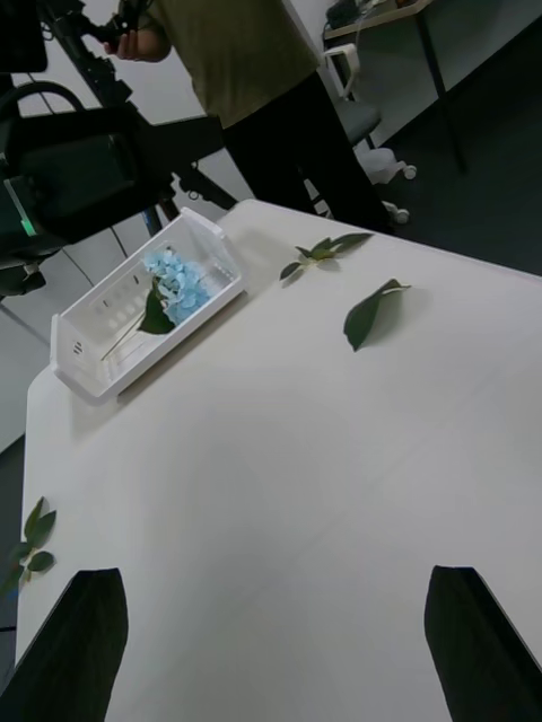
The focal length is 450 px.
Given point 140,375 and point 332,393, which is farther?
point 140,375

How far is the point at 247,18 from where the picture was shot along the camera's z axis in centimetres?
121.9

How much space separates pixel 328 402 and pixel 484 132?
2.333 meters

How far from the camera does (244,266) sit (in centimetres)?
76.5

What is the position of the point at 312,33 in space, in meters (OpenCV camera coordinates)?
(0.247, -1.740, 2.315)

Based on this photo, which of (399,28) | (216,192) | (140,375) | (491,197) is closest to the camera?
(140,375)

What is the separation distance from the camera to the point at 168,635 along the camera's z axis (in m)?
0.424

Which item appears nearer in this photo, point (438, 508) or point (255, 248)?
point (438, 508)

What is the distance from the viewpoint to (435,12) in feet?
7.927

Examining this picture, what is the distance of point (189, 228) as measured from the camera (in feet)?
3.071

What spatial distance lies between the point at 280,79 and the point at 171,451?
121.1 centimetres

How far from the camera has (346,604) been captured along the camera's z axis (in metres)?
0.356

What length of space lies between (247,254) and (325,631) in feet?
2.335

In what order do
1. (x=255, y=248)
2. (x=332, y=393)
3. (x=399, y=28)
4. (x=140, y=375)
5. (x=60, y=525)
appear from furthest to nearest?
(x=399, y=28), (x=255, y=248), (x=140, y=375), (x=60, y=525), (x=332, y=393)

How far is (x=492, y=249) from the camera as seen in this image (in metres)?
1.646

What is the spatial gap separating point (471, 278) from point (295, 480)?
31.3 cm

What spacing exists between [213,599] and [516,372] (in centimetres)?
35.8

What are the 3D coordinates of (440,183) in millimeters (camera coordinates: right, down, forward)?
(853, -873, 2142)

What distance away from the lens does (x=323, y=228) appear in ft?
2.643

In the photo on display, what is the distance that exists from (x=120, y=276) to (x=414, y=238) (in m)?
1.460

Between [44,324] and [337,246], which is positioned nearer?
[337,246]

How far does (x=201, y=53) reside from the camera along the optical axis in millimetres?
1286

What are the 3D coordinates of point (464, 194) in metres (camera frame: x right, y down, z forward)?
(0.891, -0.753, 1.970)
